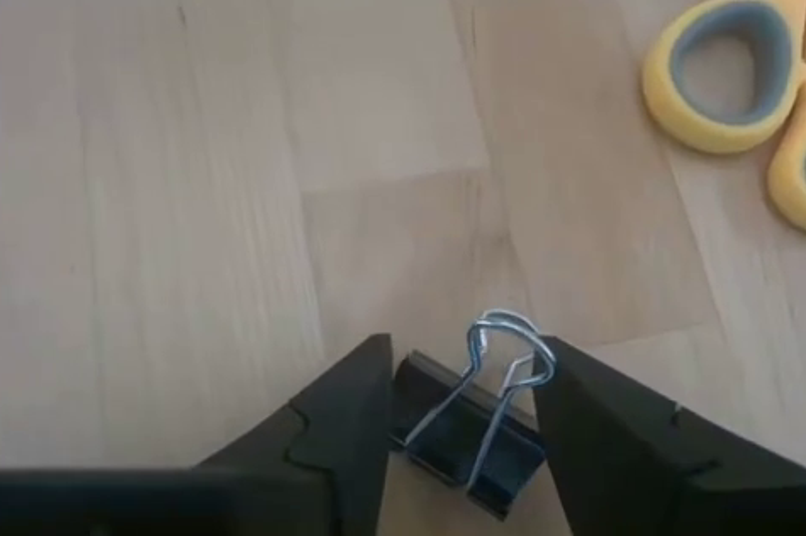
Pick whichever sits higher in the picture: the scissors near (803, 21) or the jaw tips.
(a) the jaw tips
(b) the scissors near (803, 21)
(b) the scissors near (803, 21)
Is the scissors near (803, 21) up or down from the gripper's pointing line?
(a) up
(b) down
(a) up
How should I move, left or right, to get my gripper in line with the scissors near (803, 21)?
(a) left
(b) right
(b) right
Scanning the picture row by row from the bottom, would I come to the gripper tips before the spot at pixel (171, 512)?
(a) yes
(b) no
(b) no
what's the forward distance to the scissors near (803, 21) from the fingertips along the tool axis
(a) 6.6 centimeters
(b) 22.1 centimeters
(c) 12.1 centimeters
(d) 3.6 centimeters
(a) 6.6 centimeters
